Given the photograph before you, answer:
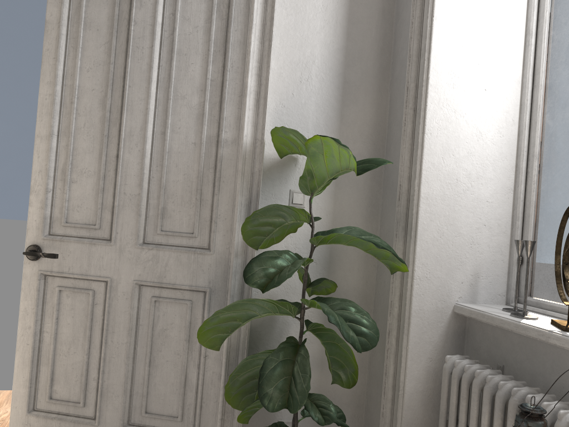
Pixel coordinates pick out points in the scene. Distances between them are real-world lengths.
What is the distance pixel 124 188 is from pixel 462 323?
65.0 inches

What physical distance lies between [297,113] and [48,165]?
1238mm

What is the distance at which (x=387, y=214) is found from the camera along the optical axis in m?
2.35

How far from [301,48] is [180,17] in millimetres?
593

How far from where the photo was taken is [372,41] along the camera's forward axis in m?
2.41

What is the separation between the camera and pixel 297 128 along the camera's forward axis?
7.60 feet

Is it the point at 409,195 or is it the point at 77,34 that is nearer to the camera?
the point at 409,195

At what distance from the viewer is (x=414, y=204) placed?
81.9 inches

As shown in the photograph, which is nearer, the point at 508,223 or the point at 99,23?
the point at 508,223

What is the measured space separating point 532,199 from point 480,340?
0.64 m

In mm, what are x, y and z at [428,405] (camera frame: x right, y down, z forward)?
(609, 790, 2080)

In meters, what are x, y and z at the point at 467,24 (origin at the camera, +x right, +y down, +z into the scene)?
(0.79, -0.83, 2.12)

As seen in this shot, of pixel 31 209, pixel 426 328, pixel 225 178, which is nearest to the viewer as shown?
pixel 426 328

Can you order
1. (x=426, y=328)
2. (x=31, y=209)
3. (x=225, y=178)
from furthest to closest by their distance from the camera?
(x=31, y=209), (x=225, y=178), (x=426, y=328)

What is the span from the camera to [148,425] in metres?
2.31

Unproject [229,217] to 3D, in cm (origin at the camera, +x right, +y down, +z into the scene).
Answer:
(-25, 0, 226)

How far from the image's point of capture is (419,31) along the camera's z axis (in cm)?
215

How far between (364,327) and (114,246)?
1.25m

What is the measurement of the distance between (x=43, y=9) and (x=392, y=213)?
41.0 meters

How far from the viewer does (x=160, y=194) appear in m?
2.32

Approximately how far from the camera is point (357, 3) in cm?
239

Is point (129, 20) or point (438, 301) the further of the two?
point (129, 20)

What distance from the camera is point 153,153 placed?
2.34 m
